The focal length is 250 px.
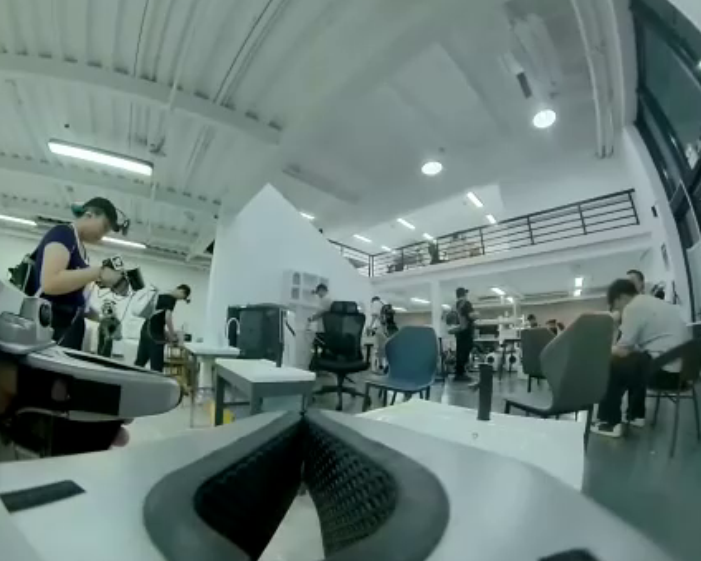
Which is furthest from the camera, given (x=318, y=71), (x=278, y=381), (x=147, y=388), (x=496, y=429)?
(x=318, y=71)

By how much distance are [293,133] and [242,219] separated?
1.98 metres

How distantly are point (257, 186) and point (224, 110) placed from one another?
40.47 inches

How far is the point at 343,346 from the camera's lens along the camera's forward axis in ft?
9.12

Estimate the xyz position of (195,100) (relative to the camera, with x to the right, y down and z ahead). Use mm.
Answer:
(-1205, -1514, 1540)

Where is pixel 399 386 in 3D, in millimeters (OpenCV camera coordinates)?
(319, 659, 1504)

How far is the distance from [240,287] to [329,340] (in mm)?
1556

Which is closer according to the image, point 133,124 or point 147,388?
point 147,388

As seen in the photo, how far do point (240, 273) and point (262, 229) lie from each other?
2.885 feet

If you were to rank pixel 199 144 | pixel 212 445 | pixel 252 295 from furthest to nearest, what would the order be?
pixel 252 295 > pixel 199 144 > pixel 212 445

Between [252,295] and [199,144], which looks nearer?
[199,144]

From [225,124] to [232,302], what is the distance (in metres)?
2.26

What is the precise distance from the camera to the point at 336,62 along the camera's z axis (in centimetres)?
148.8

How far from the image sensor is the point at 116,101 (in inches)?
53.36

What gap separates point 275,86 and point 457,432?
2.41 m

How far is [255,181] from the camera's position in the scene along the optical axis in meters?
2.57

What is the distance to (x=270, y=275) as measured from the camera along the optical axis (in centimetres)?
383.7

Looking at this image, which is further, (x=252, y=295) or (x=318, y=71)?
(x=252, y=295)

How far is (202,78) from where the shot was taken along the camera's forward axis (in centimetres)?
143.1

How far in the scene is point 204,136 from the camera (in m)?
2.08

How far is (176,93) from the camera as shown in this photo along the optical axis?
142.0 centimetres

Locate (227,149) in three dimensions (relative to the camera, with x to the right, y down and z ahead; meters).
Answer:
(-1.295, -1.449, 2.323)

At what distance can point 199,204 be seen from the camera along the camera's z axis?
10.520 ft
